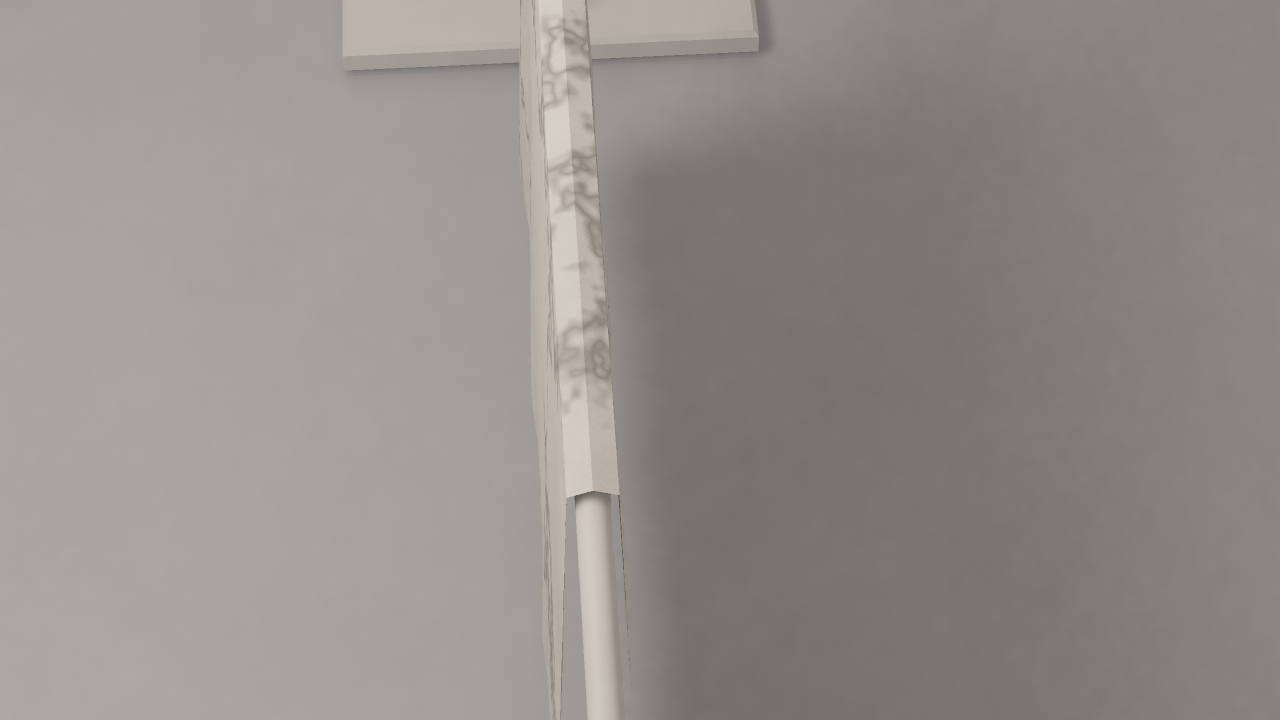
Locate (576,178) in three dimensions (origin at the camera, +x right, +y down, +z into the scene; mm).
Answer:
(-16, -47, 731)

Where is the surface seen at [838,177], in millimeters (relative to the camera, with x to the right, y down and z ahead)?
(74, -68, 1063)

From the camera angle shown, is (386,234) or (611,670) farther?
(386,234)

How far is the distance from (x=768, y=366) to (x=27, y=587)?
0.880ft

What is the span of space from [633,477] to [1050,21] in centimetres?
27.0

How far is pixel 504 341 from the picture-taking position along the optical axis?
101.7 centimetres

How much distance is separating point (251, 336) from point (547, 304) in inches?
10.93

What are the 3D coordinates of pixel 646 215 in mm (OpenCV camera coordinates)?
(2, -54, 1052)

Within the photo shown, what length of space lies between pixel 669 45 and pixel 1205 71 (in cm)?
20.7

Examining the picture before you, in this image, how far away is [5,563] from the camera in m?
0.961

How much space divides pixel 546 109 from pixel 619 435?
262 millimetres

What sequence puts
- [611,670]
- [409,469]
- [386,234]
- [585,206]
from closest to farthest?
1. [611,670]
2. [585,206]
3. [409,469]
4. [386,234]

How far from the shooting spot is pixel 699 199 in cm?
105.6

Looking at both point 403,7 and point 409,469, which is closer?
point 409,469

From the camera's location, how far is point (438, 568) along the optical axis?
3.147 ft

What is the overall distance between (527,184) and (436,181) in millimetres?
109

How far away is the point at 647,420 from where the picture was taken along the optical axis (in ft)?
3.267

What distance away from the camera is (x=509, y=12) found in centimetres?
109.7

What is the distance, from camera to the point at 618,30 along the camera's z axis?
1.091 meters

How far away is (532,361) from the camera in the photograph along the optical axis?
2.985 ft

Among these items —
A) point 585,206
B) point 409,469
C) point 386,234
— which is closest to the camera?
point 585,206

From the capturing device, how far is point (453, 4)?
1100mm

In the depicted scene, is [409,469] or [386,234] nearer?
[409,469]
